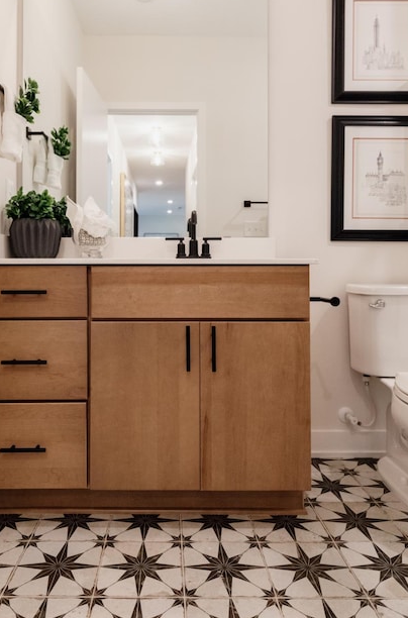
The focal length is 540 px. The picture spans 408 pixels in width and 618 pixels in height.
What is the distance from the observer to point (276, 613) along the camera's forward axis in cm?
137

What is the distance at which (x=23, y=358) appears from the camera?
173 centimetres

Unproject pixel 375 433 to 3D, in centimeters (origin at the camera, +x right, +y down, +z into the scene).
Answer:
(73, 53, 248)

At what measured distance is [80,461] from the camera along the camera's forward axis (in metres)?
1.76

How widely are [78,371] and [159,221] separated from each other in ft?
2.73

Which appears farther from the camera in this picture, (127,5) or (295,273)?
(127,5)

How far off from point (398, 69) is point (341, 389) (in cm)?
141

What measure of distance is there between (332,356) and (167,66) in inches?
57.0

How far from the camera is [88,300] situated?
175 cm

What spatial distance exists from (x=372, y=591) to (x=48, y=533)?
93 centimetres

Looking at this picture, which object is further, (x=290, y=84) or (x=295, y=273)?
(x=290, y=84)

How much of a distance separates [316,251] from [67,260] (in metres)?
1.17

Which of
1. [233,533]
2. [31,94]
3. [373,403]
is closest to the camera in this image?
[233,533]

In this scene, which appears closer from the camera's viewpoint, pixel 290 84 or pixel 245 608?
pixel 245 608

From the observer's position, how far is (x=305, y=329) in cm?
181

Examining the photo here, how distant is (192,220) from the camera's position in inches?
85.6

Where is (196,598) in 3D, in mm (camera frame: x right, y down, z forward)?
(-23, 713, 1412)

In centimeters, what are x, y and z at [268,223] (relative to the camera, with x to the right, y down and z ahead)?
(27, -37, 237)

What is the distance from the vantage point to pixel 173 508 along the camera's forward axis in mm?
1888

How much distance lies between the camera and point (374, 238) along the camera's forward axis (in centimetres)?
243

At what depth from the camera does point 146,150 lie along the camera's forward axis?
2271 millimetres

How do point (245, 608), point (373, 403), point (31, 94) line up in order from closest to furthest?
point (245, 608) → point (31, 94) → point (373, 403)

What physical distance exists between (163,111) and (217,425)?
1.32 m
